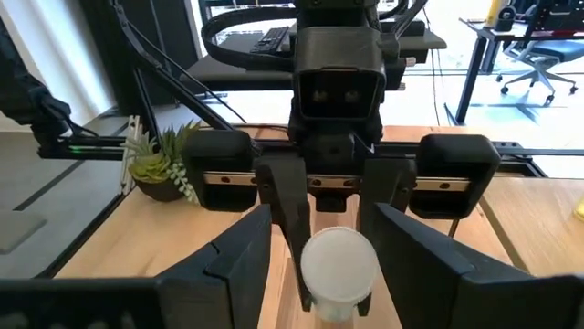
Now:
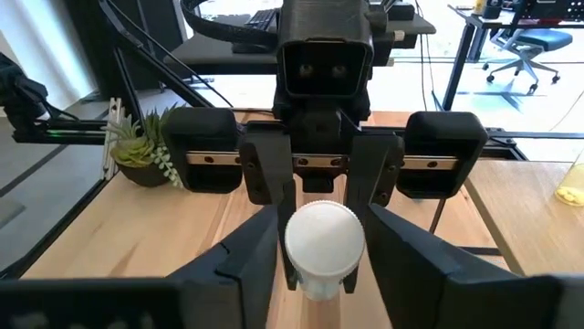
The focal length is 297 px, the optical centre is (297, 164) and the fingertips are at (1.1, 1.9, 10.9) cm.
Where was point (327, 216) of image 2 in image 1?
[341, 242]
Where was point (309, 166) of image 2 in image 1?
[323, 187]
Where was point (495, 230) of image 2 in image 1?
[512, 249]
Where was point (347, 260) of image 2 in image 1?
[361, 286]
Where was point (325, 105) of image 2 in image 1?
[338, 128]
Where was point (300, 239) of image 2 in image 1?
[315, 264]
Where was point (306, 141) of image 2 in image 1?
[319, 162]
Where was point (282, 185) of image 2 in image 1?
[297, 208]
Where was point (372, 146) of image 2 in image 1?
[384, 169]
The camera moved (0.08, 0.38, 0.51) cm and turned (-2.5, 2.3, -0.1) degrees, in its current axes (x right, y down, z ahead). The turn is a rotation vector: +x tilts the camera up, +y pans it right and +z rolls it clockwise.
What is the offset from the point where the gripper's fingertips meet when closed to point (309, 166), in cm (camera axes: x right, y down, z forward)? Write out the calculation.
Match in image 1: (323, 187)
Lens distortion: small
With the camera's turn undone = (323, 187) rotated by (2.5, -2.3, 0.1) degrees = (311, 174)
Shift in y = 174 - 166 = 8 px, too small to triangulate
Estimated depth ≈ 19.1 cm
Right of the camera = (x - centre x) * depth / focal length = (309 - 297) * 19.1 / 297 = 0.8 cm
Down from the camera = (y - centre y) * depth / focal length = (166 - 164) * 19.1 / 297 = 0.1 cm
Offset = (right, down, depth) - fingertips = (0.8, 0.1, 19.1) - (1.1, 1.9, 10.9) = (-0.3, -1.8, 8.2) cm
Between the fingers? no
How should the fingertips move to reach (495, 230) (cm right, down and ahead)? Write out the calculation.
Match in image 1: (512, 249)
Lens distortion: small
With the camera's turn undone = (512, 249) rotated by (2.5, -2.3, 0.1) degrees = (492, 233)
Shift in x = 492 - 495 = -3 px, too small to triangulate
Estimated depth ≈ 23.9 cm
Right of the camera ≈ 16.1 cm
Down from the camera ≈ 5.4 cm
Offset = (right, down, depth) - fingertips = (16.1, 5.4, 23.9) - (1.1, 1.9, 10.9) = (15.0, 3.5, 13.0) cm
Between the fingers? no
